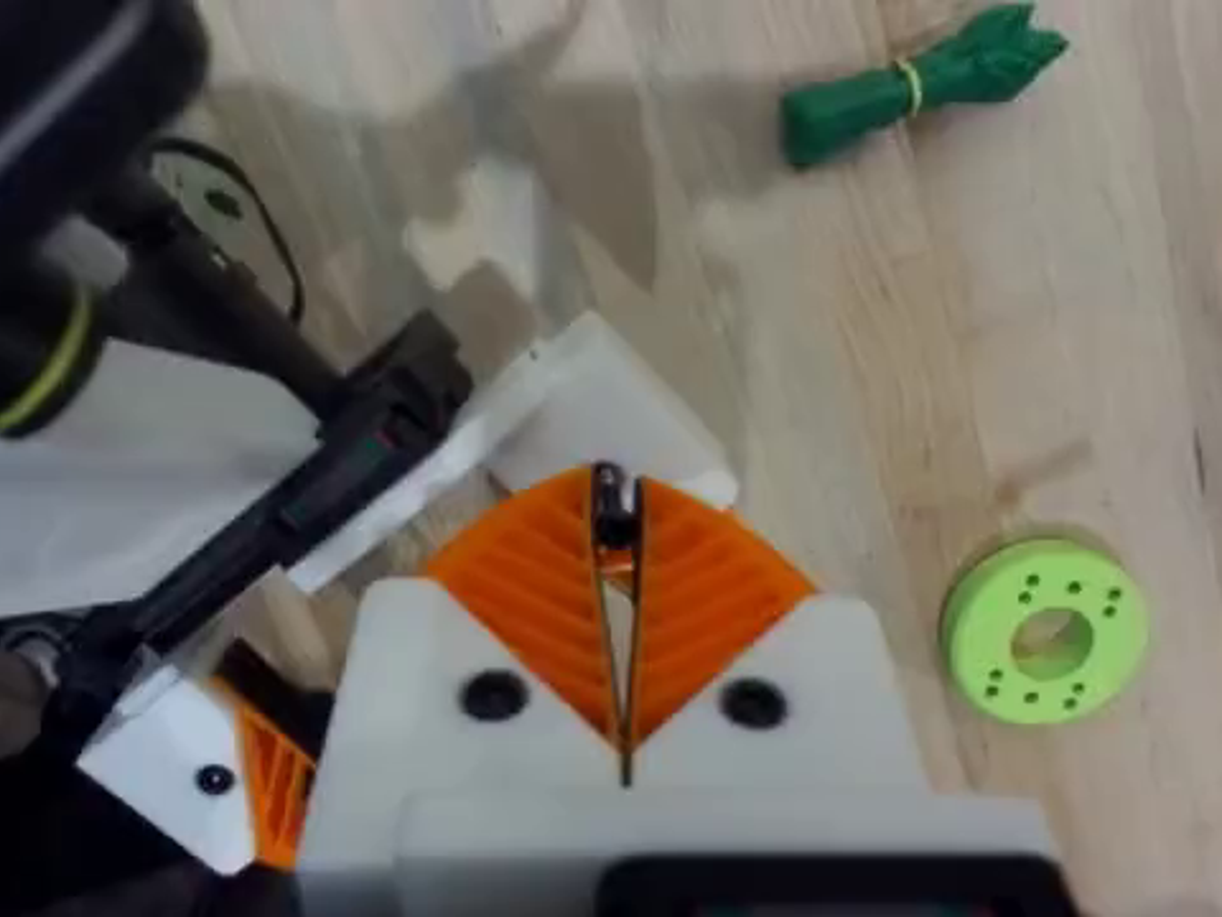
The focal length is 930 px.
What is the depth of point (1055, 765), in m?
0.462
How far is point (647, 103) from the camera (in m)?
0.357
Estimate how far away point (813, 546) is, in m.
0.419
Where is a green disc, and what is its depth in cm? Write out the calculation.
Position in the image: (1045, 627)
Endpoints: (961, 686), (1126, 576)
Size in the image = √((1126 − 961)² + (686 − 576)²) = 198 px
Real size ≈ 8.6 cm
Distance = focal length × real size ÷ size in the image = 930 × 8.6 ÷ 198 = 40.4 cm
